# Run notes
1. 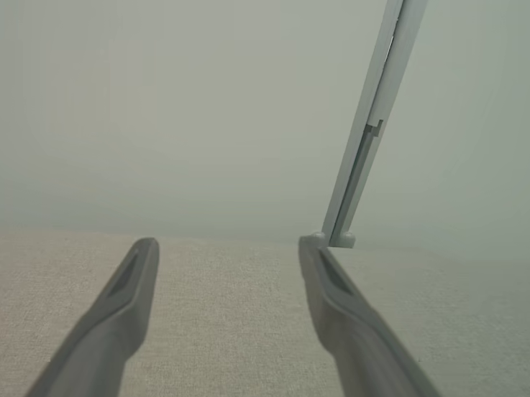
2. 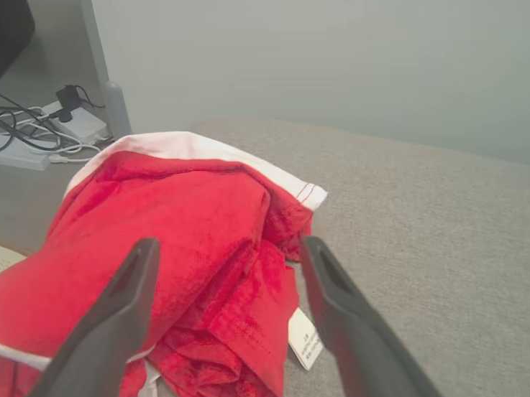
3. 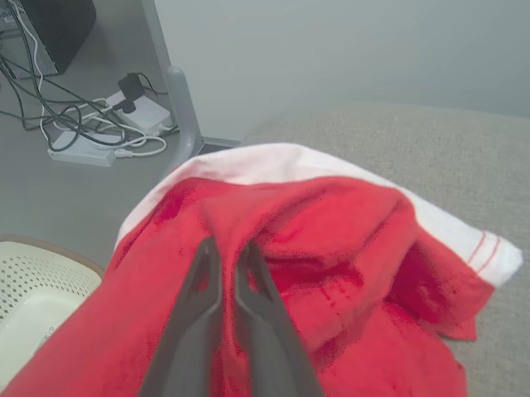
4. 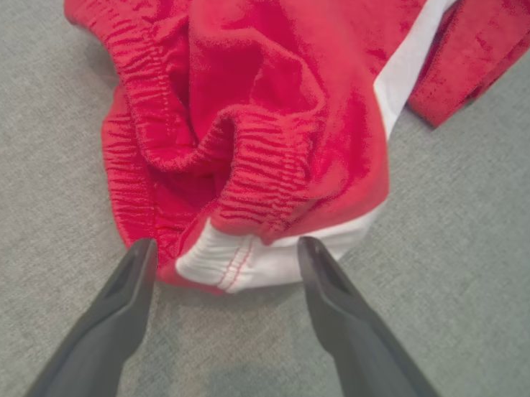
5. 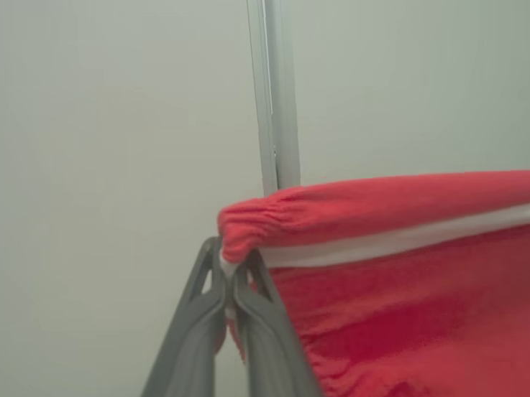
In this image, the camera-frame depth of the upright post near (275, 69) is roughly 0.572 m.
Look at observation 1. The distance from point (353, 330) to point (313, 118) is 0.666 m.
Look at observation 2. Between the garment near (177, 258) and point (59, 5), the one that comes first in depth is the garment near (177, 258).
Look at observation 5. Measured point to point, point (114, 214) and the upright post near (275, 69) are 0.332 m apart.
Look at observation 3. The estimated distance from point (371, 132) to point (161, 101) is 0.907 m.
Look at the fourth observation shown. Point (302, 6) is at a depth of 0.131 m.
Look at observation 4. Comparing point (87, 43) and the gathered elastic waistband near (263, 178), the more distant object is point (87, 43).
